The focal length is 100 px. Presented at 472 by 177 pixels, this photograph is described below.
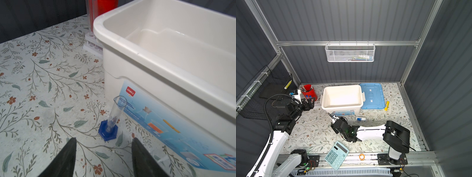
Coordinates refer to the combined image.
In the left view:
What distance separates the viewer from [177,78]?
0.099m

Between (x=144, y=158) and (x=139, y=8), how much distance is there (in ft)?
0.804

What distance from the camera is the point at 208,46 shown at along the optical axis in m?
0.259

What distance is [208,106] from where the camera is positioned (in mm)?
111

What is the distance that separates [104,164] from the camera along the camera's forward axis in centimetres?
18.9

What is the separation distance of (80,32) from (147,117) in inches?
16.28

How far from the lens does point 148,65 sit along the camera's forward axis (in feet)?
0.347

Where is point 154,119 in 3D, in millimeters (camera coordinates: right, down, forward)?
(62, 51, 188)

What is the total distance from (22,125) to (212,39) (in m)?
0.451

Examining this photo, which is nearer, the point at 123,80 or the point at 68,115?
the point at 123,80

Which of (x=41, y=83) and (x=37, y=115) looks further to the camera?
(x=41, y=83)

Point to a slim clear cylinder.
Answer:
(111,116)

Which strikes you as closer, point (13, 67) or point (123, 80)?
point (123, 80)

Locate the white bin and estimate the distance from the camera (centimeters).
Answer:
(141,53), 10.5 centimeters

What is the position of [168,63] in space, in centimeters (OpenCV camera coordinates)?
(4.8, -2.3, 10.3)

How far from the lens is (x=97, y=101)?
25.6cm

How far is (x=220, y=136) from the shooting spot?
0.435 ft

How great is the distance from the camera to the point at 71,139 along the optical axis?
0.085 metres

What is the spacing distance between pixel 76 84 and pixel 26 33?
0.357 metres
